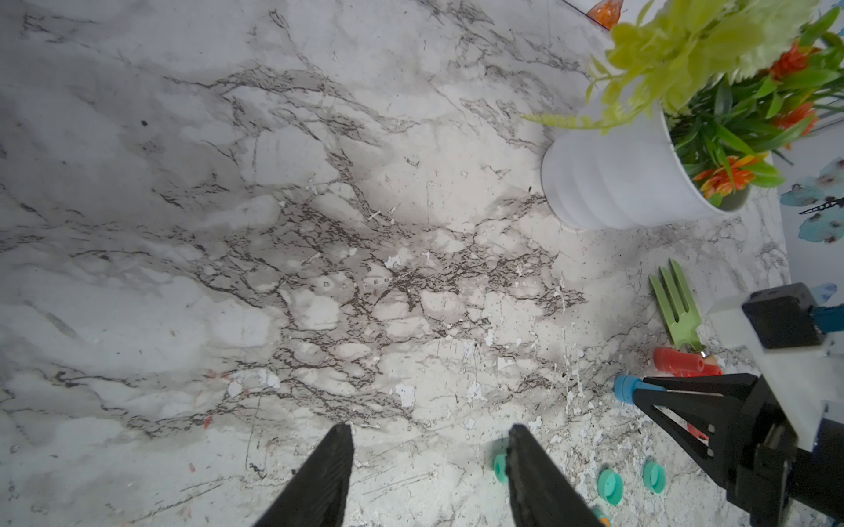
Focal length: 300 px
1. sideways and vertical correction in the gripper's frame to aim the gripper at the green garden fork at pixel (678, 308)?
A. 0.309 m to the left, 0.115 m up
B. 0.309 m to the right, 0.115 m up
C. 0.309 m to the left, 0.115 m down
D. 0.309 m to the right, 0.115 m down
D
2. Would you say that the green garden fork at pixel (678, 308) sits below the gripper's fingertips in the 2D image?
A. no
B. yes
A
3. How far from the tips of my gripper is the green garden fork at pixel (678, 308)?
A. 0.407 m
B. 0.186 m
A
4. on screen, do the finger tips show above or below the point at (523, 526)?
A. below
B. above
B
